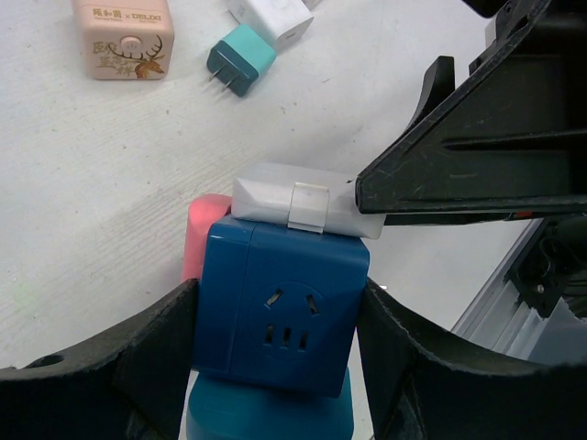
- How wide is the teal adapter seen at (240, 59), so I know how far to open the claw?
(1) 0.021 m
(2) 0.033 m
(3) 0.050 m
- (3)
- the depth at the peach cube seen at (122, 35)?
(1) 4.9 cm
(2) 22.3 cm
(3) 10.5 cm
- (2)
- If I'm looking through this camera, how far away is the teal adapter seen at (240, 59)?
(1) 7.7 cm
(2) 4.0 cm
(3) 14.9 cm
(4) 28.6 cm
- (4)
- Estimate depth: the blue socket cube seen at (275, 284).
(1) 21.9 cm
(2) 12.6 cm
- (2)
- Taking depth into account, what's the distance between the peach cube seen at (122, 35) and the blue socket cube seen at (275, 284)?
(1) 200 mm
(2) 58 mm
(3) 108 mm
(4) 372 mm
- (1)
